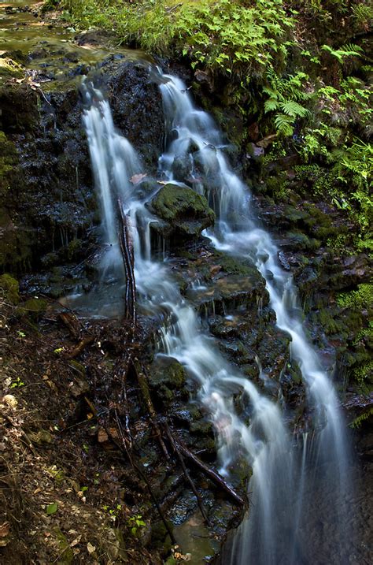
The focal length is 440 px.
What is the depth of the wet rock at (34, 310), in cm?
493.4
